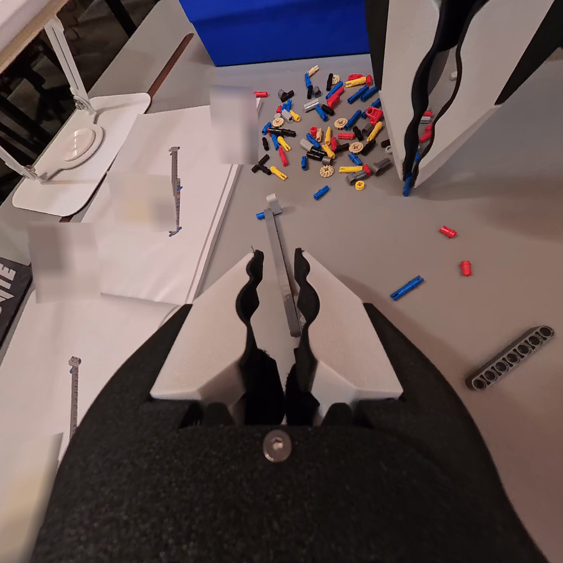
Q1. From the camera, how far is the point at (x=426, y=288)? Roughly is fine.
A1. Approximately 16 centimeters.

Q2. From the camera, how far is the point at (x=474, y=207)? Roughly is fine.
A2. Approximately 18 centimeters.

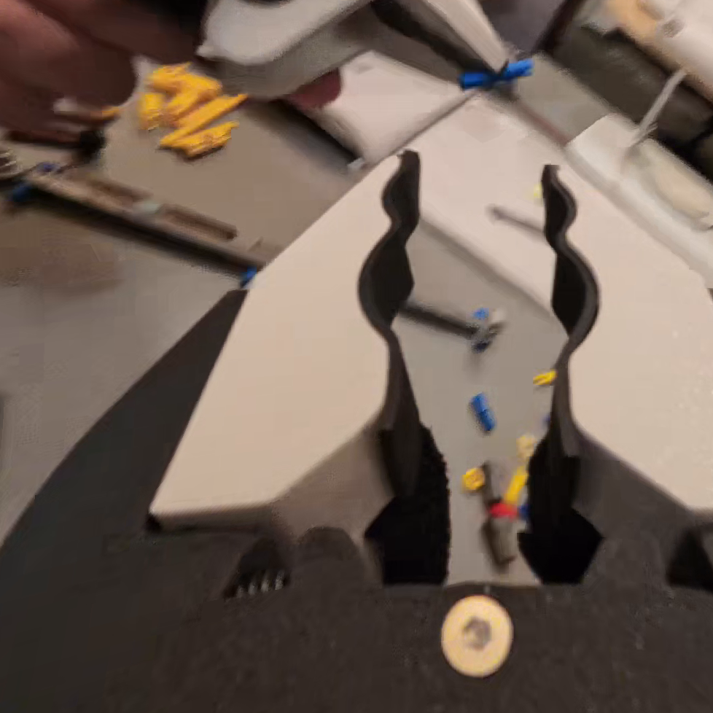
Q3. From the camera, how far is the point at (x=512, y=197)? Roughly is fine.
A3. Approximately 38 centimeters.

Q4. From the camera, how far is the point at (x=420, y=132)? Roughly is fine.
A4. Approximately 39 centimeters.

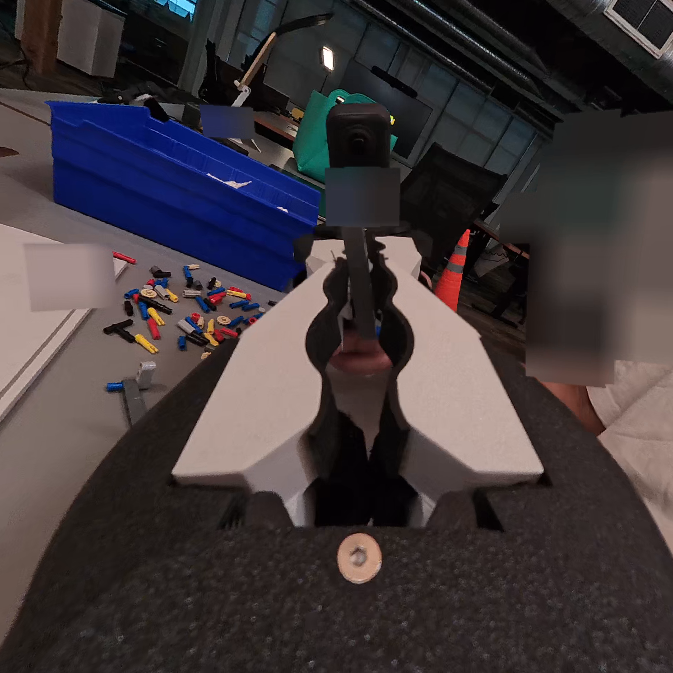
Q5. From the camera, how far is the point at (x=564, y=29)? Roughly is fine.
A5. Approximately 362 centimeters.

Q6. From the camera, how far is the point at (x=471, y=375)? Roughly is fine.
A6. Approximately 8 centimeters.

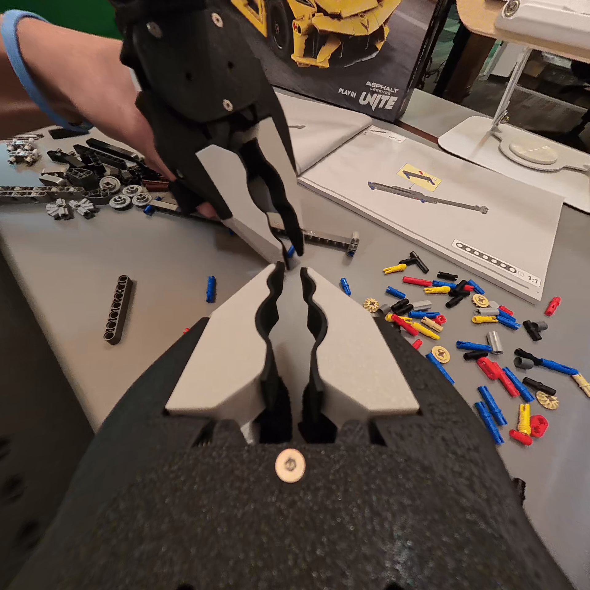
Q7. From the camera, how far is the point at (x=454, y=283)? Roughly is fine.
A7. Approximately 22 centimeters.

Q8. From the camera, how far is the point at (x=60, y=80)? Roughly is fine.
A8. Approximately 16 centimeters.

